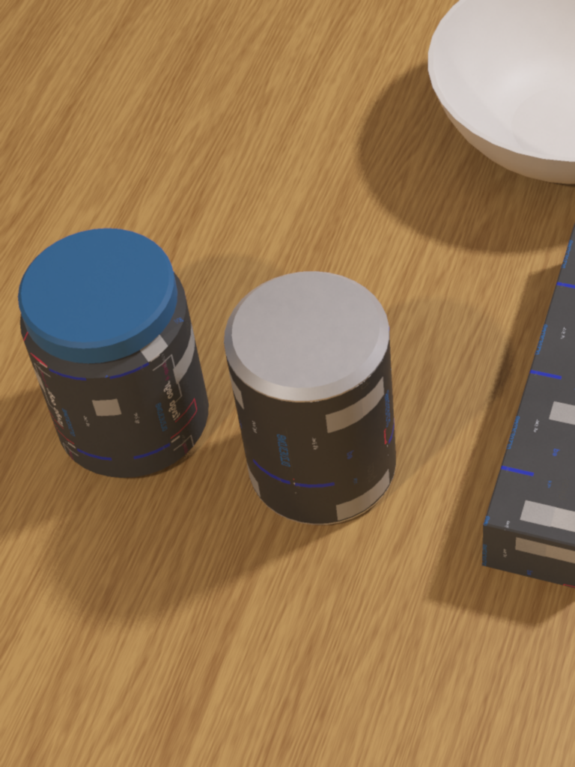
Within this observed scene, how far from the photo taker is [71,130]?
92.6cm

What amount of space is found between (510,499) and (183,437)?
0.550 feet

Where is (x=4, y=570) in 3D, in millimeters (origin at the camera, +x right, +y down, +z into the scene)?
(-138, 91, 742)

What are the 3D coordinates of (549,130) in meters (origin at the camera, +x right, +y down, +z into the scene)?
(0.153, -0.147, 0.884)

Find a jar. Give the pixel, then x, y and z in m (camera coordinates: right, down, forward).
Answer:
(114,351), at (-0.078, -0.014, 0.687)

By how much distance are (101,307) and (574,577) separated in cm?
25.1

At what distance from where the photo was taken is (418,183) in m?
0.874

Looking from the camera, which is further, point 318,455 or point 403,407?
point 403,407

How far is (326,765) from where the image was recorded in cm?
66.8

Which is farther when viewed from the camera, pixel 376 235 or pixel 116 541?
pixel 376 235

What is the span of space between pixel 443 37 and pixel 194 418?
27.9cm

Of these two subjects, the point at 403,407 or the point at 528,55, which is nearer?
the point at 403,407

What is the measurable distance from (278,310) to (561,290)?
0.166 metres

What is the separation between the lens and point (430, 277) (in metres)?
0.831

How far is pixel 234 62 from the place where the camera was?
3.117 feet

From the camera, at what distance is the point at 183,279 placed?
845 mm

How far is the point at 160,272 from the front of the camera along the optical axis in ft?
2.309

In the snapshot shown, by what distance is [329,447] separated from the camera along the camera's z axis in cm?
68.5
